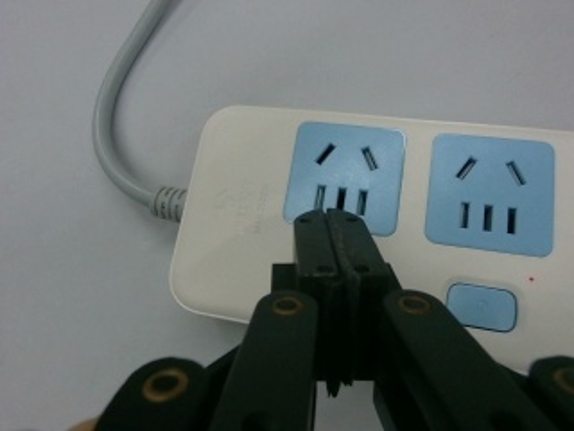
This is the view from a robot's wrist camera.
(1) Give the depth of the power strip near [228, 207] relative to the camera.
Solution: I'd say 128 millimetres.
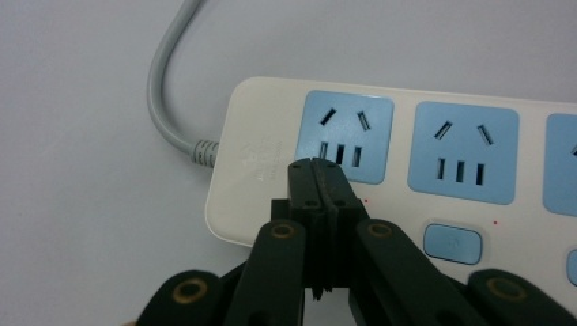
(2) Give the depth of point [297, 52] relative to the camera.
Solution: I'd say 161 millimetres.
